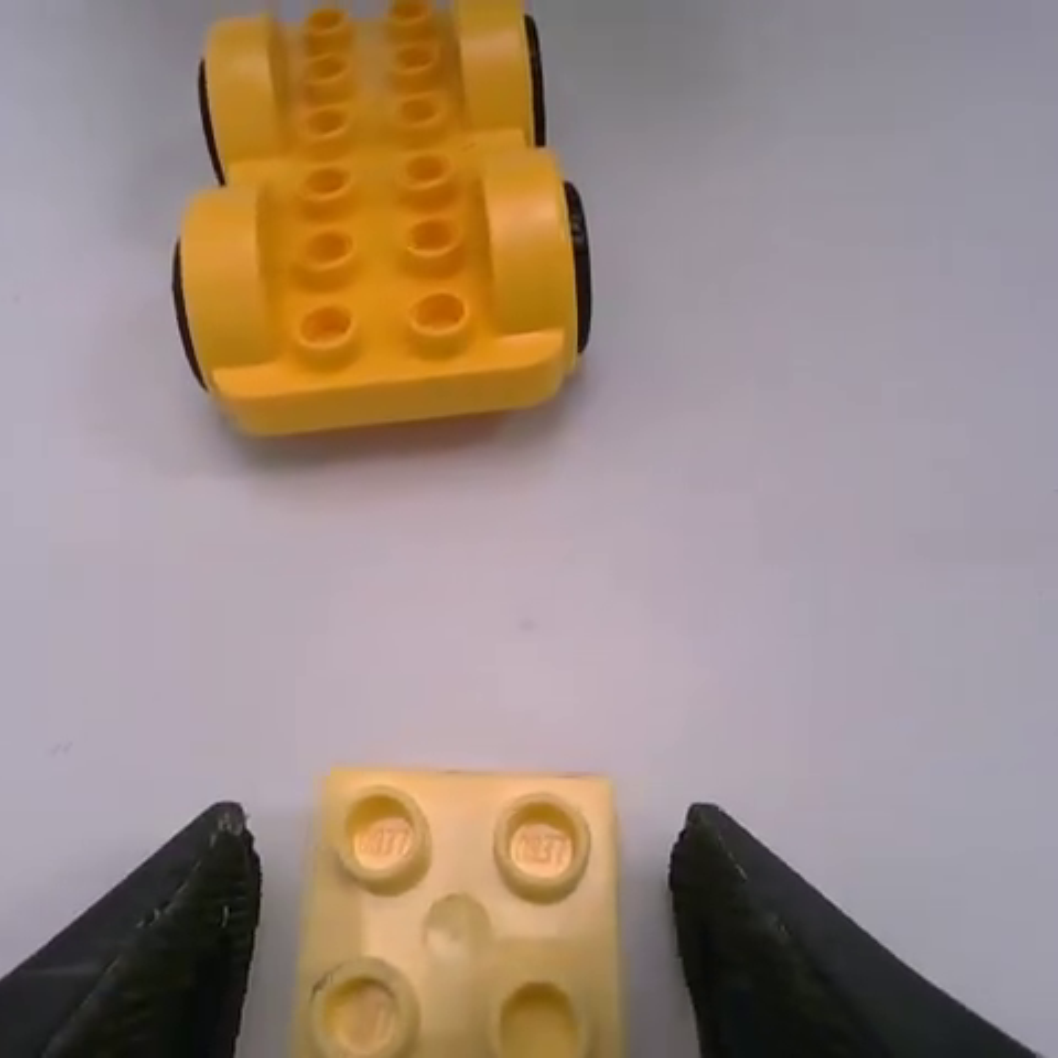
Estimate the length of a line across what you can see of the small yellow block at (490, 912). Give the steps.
Real span ≈ 3.2 cm
Edge pixels: (303, 912), (618, 912)
Apparent span = 618 − 303 = 315 px
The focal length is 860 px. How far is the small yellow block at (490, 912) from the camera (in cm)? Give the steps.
Depth = focal length × real span ÷ apparent span = 860 × 3.2 ÷ 315 = 8.7 cm
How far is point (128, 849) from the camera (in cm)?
11.2
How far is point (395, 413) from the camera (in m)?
0.13
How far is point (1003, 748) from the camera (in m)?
0.11
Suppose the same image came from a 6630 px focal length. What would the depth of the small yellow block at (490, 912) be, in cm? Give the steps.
Depth = focal length × real span ÷ apparent span = 6630 × 3.2 ÷ 315 = 67.4 cm
